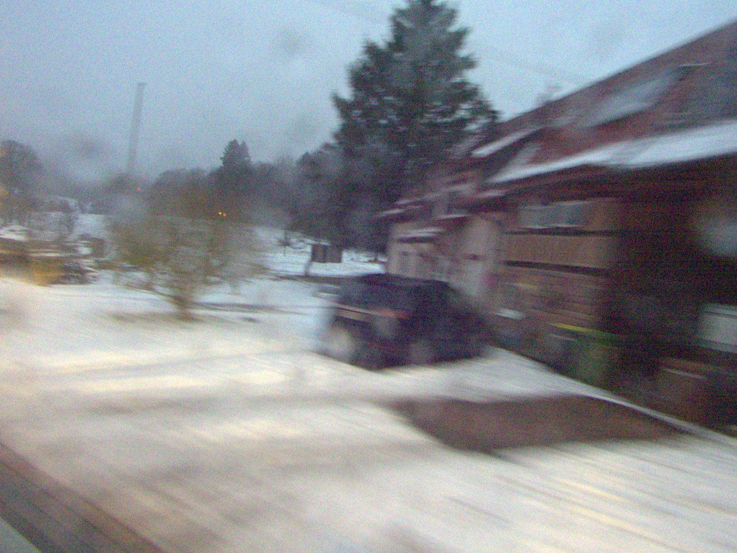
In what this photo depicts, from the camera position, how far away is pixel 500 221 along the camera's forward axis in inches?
569

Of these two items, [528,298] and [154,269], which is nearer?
[154,269]

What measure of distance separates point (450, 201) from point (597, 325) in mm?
8903

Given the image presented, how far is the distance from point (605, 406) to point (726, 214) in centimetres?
384

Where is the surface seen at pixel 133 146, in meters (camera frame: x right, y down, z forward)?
(-9.59, -5.08, 18.67)

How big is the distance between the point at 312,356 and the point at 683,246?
713 cm

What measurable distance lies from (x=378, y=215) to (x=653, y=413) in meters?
19.0

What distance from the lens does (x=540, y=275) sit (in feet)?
39.7

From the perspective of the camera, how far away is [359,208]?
2753cm

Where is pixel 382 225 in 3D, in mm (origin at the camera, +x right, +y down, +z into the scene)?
(740, -2652, 24458)

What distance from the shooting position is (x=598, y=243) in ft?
34.3

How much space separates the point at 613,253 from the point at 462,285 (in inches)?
251

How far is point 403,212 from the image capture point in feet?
68.6

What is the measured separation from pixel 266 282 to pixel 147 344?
58.9 feet

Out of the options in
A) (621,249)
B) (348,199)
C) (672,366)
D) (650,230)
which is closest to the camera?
(672,366)

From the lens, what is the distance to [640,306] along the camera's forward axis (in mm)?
9193

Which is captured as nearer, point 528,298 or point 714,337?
point 714,337

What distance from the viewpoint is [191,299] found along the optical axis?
9761mm

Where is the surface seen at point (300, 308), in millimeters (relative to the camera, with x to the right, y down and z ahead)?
(-2347, 1052, 15715)

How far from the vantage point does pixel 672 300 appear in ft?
27.9

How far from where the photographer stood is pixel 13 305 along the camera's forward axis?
9.45 metres

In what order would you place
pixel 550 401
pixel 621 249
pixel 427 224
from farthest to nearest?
pixel 427 224 > pixel 621 249 > pixel 550 401
